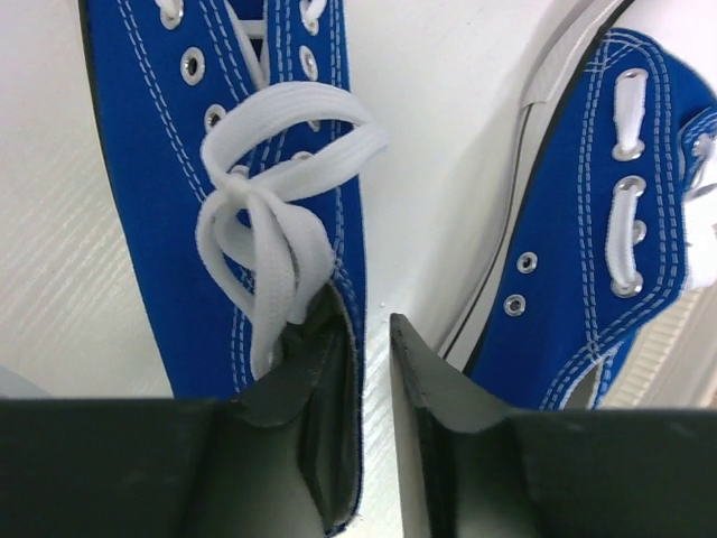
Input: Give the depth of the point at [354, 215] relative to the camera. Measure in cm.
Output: 12.1 centimetres or so.
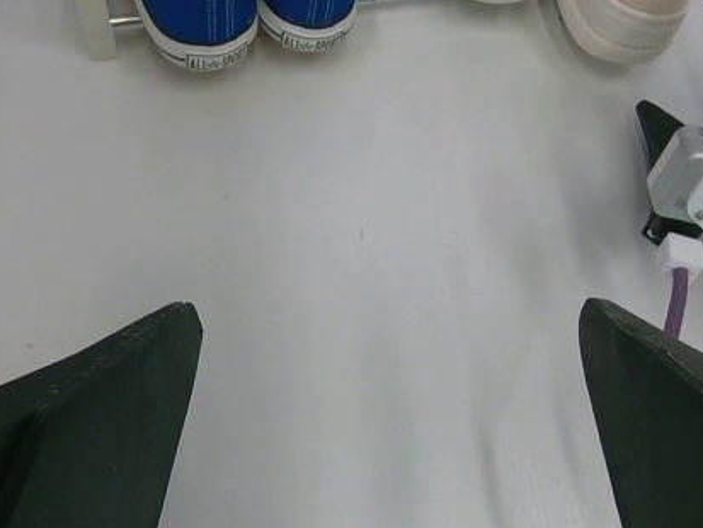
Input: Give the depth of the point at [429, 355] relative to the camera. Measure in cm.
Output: 38.6 centimetres or so.
